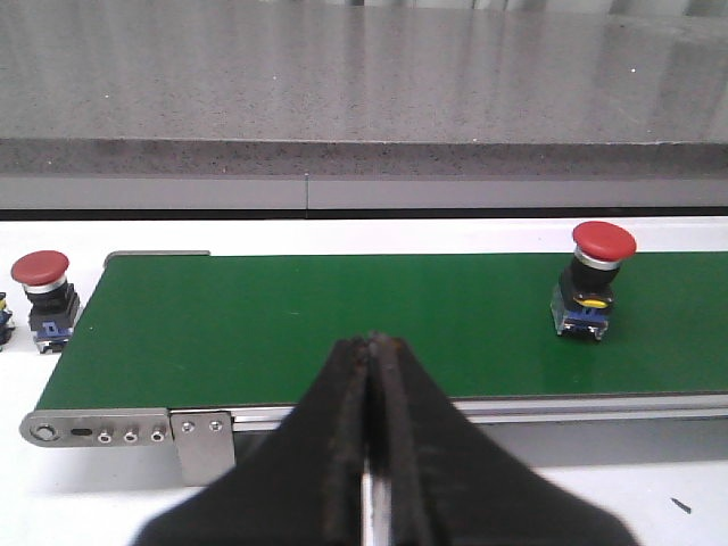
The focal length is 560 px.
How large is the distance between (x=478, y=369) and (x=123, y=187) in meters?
0.422

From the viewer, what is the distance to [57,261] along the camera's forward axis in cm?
41.5

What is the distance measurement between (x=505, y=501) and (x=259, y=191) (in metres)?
0.565

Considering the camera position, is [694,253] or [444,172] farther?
[444,172]

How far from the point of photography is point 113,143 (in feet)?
1.793

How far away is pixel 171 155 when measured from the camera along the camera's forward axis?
558mm

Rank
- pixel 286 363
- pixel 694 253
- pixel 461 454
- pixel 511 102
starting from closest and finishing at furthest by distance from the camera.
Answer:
pixel 461 454
pixel 286 363
pixel 694 253
pixel 511 102

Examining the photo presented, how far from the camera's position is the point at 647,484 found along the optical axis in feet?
1.220

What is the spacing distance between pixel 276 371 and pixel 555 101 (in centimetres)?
51.2

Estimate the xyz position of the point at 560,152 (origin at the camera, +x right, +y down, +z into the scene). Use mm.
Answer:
(206, -100, 591)

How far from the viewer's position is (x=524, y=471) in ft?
0.220

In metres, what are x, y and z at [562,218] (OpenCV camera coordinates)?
(0.227, -0.033, 0.644)

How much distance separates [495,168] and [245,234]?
27.5 cm

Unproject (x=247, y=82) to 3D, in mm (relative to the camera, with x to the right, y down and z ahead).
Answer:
(-145, -204, 691)

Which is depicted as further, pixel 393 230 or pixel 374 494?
pixel 393 230

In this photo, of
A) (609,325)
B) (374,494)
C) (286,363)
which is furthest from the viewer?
(609,325)

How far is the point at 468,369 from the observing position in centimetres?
35.3

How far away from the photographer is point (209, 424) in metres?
0.321

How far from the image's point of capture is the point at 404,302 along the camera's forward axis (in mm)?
406

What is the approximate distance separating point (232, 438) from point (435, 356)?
13.4 centimetres

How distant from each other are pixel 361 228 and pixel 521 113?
0.232m

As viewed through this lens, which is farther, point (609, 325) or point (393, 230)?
point (393, 230)

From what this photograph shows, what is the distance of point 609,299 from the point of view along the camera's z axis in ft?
1.185
